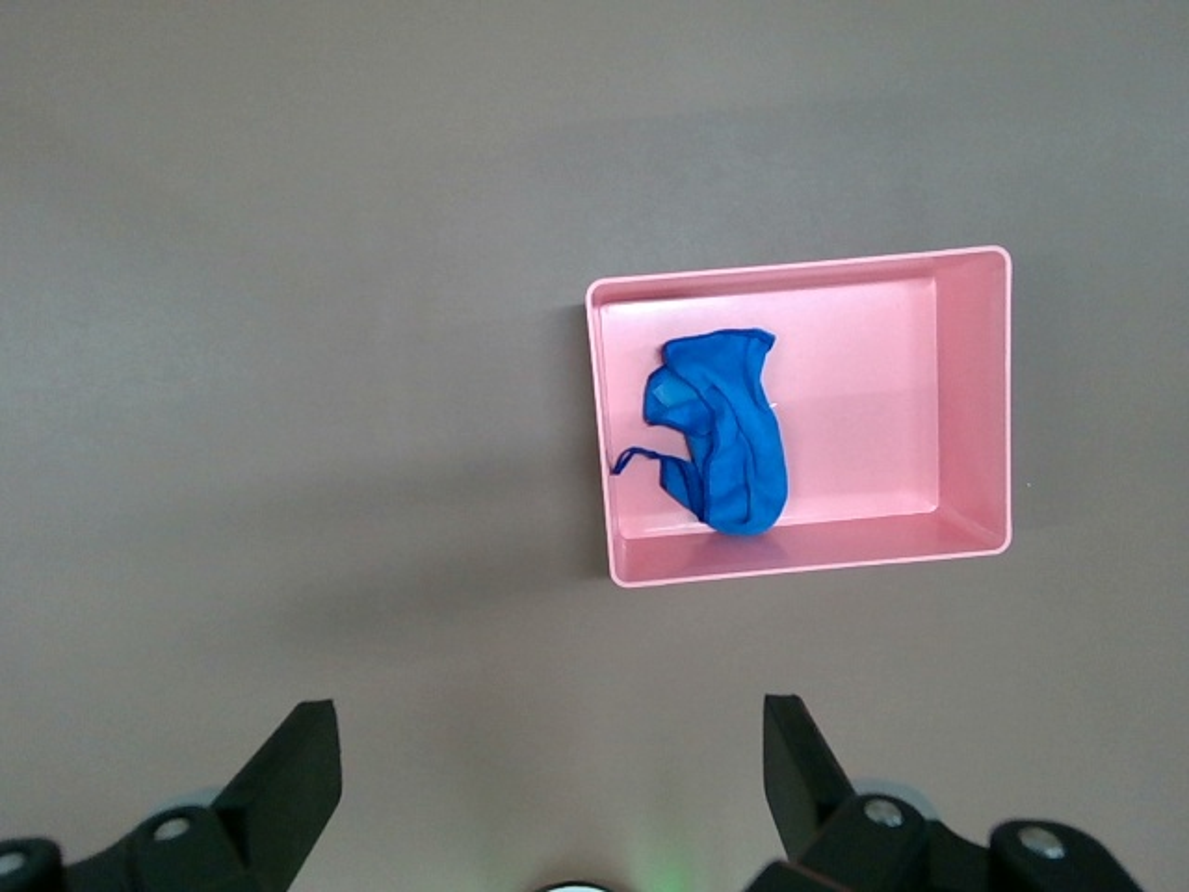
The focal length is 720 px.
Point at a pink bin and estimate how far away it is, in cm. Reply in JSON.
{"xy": [888, 361], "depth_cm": 64.7}
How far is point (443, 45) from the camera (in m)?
0.602
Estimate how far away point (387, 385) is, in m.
0.646
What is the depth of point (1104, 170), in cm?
61.9
